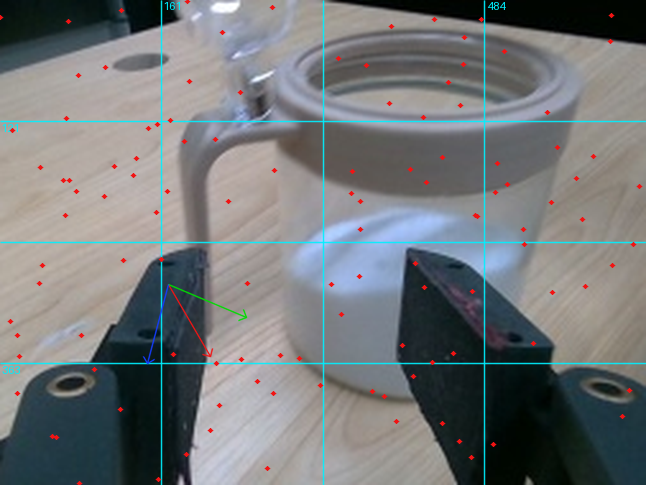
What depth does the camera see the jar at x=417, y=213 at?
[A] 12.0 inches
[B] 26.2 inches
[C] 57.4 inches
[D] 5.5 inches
[D] 5.5 inches
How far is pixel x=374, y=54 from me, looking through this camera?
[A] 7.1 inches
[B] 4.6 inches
[A] 7.1 inches
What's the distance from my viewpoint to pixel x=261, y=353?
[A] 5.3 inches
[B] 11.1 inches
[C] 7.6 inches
[C] 7.6 inches
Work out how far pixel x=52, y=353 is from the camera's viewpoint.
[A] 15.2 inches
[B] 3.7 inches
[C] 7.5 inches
[C] 7.5 inches
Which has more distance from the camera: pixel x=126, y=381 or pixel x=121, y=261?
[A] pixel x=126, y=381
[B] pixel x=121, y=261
[B] pixel x=121, y=261
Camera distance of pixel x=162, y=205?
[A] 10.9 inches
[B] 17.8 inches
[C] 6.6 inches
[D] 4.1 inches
[A] 10.9 inches
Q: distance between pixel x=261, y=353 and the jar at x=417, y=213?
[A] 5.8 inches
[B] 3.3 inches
[B] 3.3 inches
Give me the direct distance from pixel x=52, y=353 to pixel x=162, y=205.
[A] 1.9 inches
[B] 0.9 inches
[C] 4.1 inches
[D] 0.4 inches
[C] 4.1 inches
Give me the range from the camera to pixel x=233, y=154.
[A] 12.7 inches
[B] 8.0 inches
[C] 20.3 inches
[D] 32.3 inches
[A] 12.7 inches
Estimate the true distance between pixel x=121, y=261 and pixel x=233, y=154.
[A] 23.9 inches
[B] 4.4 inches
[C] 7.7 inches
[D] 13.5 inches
[B] 4.4 inches
